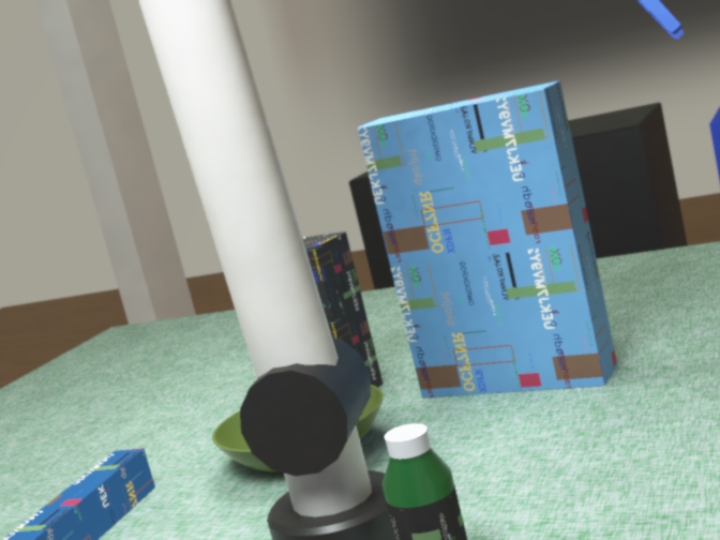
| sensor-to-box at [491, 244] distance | 109.6 cm. |
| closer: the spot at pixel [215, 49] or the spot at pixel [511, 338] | The spot at pixel [215, 49]. |
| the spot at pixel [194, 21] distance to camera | 77.9 cm. |
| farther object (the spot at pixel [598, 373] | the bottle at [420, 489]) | The spot at pixel [598, 373]. |
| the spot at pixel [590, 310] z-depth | 107.6 cm. |
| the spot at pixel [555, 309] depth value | 108.6 cm. |
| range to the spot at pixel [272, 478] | 105.2 cm. |
